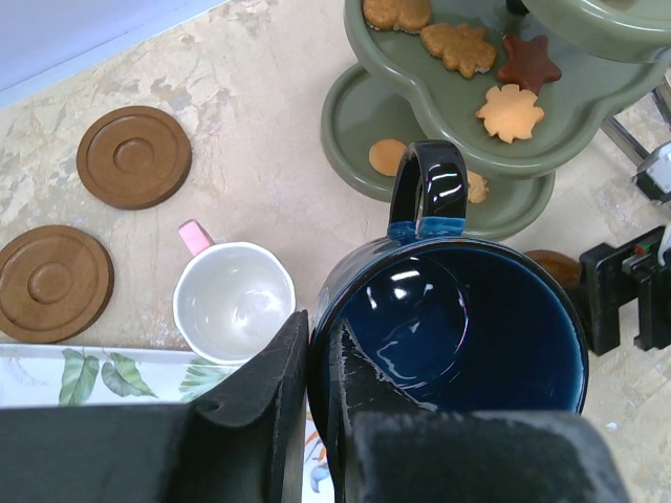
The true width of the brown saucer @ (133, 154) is 11 cm.
